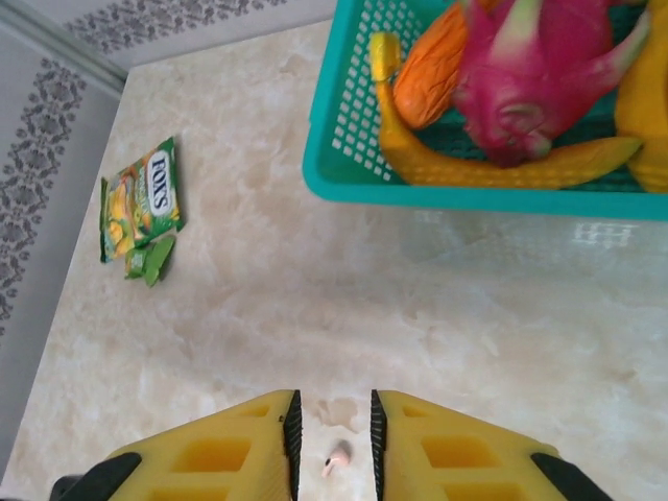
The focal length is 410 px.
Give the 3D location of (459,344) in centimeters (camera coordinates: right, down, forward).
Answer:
(10.0, 7.2, 32.8)

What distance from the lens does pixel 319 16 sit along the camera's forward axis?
49.1 cm

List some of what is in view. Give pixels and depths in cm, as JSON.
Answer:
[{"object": "table", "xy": [470, 313], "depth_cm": 33.0}, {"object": "teal basket", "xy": [344, 157], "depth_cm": 33.1}]

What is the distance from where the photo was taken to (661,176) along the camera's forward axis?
25.9cm

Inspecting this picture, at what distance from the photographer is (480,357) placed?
31.8cm

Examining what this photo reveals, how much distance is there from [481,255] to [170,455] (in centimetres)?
31.1

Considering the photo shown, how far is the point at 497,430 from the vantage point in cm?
7.0

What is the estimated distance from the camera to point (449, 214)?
0.357 meters

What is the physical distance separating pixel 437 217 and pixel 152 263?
355 millimetres

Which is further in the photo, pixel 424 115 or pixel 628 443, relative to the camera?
pixel 424 115

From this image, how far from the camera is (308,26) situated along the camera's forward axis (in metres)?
0.502

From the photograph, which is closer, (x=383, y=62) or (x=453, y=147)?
(x=383, y=62)

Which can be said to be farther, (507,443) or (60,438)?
(60,438)

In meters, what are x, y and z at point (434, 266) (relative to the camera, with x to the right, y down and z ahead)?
(0.086, 0.010, 0.353)

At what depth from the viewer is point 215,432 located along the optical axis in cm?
7.0

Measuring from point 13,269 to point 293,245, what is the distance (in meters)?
0.495

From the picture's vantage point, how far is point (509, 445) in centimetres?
6.5

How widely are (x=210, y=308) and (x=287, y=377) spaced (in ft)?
0.439
